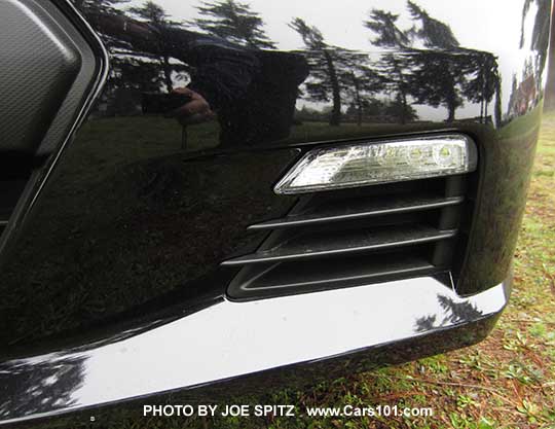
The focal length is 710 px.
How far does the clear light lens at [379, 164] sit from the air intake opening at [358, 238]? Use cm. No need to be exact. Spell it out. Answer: Nine centimetres.
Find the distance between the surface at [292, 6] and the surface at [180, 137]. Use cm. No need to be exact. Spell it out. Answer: Sixteen centimetres.
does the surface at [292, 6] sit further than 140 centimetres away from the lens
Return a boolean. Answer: False
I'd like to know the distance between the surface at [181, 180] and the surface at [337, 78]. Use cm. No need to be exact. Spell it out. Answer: Eighteen centimetres.
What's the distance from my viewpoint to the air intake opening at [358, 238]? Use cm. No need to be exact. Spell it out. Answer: Seventy-six centimetres.
